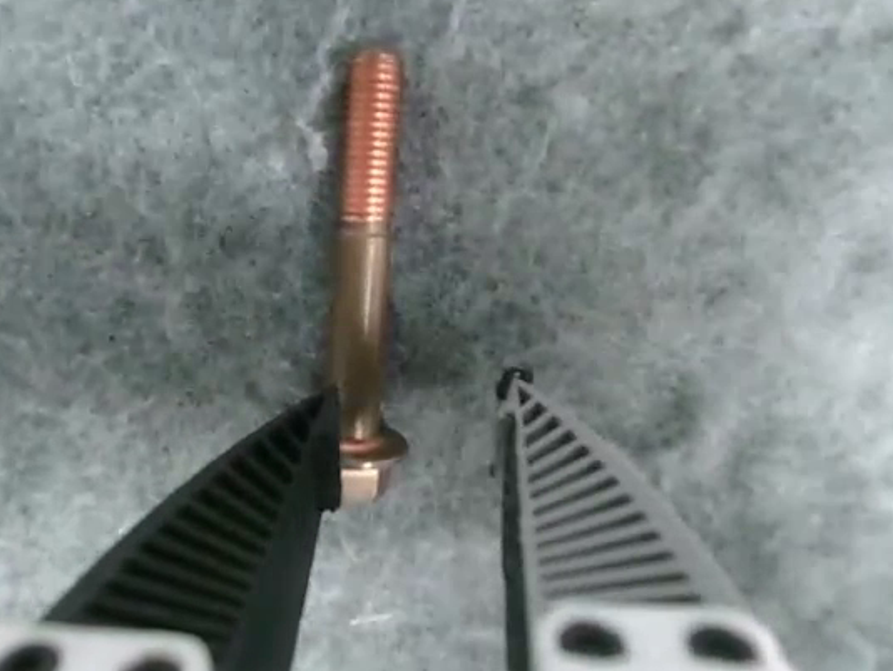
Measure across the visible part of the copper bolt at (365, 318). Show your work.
True span: about 7.2 cm
Endpoints: (363, 51), (367, 499)
Apparent span = sqrt((367 - 363)^2 + (499 - 51)^2) = 448 px
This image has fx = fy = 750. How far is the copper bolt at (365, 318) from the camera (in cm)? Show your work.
Distance = focal length * true span / apparent span = 750 * 7.2 / 448 = 12.1 cm
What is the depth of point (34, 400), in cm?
13.4
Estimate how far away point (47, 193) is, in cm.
12.6
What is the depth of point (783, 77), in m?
0.123
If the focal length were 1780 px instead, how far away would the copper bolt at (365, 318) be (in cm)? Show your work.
Distance = focal length * true span / apparent span = 1780 * 7.2 / 448 = 28.6 cm
